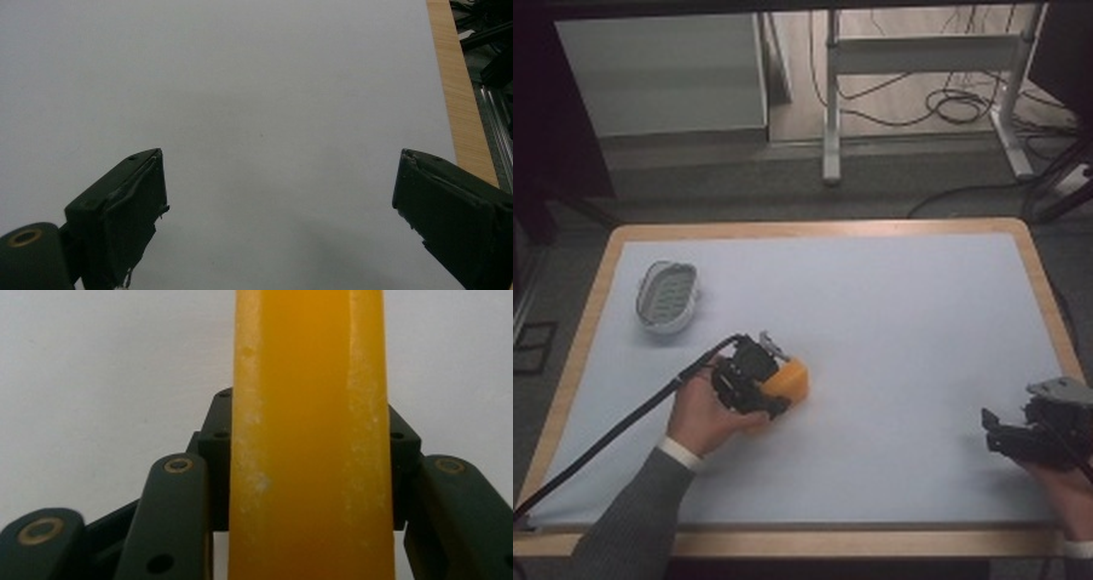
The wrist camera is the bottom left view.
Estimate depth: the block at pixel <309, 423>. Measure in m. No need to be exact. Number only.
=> 0.07
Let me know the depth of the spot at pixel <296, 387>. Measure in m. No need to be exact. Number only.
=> 0.07
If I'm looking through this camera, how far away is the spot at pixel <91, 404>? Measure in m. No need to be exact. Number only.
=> 0.13
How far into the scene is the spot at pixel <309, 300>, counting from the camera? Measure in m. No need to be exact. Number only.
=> 0.07
